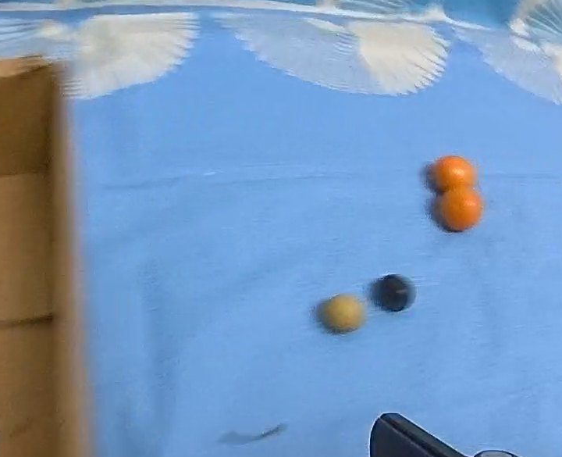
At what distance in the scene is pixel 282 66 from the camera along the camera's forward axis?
0.578 metres

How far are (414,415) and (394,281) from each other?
0.098 metres

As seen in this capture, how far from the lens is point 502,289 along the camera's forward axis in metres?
0.455

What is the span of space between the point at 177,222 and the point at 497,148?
34.0 centimetres

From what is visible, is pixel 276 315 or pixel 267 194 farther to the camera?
pixel 267 194

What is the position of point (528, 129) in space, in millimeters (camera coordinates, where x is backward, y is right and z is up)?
(-602, 279, 113)

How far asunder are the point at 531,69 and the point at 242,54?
38.3 centimetres

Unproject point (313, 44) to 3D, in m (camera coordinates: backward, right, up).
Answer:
(-0.611, 0.039, 0.200)

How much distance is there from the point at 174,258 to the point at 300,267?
0.093 m

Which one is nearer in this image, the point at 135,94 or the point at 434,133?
the point at 135,94

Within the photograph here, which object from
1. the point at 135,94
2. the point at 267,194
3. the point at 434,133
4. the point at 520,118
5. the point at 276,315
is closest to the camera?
the point at 276,315

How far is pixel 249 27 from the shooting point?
0.607 metres

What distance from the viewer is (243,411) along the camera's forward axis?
0.351 metres

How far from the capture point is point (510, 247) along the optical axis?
486 millimetres

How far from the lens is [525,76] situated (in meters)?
0.670

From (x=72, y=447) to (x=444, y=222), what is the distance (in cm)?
37.2

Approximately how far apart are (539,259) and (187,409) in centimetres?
33.4

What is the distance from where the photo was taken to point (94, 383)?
344 millimetres

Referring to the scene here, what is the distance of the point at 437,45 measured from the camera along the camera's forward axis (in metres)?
0.663

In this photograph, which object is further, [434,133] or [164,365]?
[434,133]

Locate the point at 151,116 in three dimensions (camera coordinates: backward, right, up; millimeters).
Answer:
(-500, -113, 100)

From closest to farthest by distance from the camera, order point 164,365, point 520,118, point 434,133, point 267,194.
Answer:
1. point 164,365
2. point 267,194
3. point 434,133
4. point 520,118

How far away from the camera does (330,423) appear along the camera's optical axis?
0.357m
